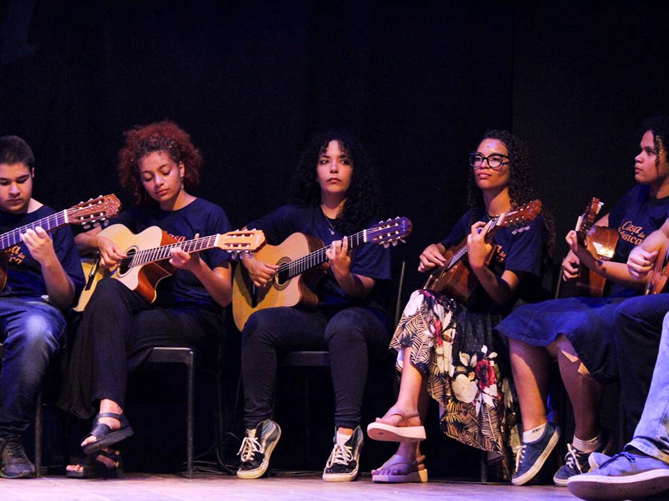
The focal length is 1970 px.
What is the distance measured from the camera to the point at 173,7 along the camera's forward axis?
9.48 m

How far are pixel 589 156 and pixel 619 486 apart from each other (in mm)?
3894

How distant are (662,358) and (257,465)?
2.35 metres

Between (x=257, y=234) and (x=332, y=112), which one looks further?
(x=332, y=112)

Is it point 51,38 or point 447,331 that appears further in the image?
point 51,38

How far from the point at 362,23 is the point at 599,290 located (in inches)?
91.2

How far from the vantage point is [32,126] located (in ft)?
30.4

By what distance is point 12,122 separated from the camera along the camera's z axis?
923 cm

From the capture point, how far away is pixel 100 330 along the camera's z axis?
7576 millimetres

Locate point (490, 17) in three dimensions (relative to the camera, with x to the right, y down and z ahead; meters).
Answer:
(0.74, -1.11, 9.35)

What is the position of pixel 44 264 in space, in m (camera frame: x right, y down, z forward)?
(-1.13, 0.05, 7.72)

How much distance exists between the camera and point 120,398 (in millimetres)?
7450

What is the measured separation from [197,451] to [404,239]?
141 centimetres

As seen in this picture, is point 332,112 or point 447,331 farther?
point 332,112

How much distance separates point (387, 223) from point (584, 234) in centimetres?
98

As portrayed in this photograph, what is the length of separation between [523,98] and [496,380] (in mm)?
1858

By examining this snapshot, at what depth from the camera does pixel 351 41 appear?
31.1 ft

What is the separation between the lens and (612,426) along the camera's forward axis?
8620 mm

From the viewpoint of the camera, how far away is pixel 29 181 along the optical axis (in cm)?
824

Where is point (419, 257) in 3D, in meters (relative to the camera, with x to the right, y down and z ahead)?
(0.39, 0.03, 8.95)

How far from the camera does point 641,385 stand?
6.42 meters
